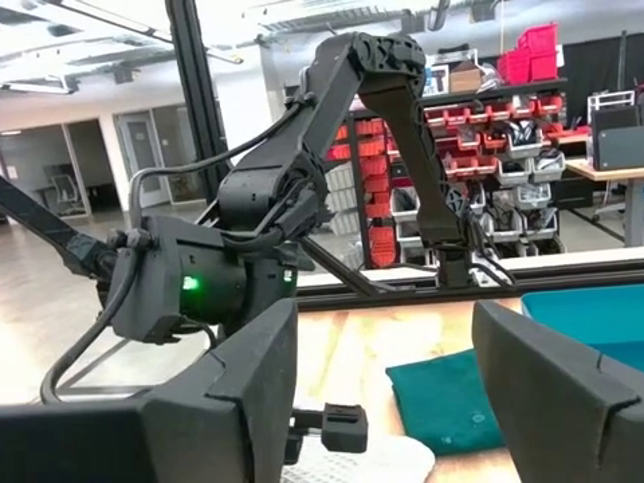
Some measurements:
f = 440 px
- I'd like the distance from the camera to the surface at x=226, y=55. Spell it out.
- Four hundred ninety-five centimetres.
- Let me know the depth of the surface at x=2, y=350. Spell it out.
- Two hundred ninety-five centimetres.
- I want to know how far the surface at x=400, y=216 is from the camera. Spell it out.
- Two hundred forty centimetres.
- Report the depth difference of the surface at x=110, y=365 with respect to the surface at x=553, y=51. Spell it out.
- Sixty centimetres.
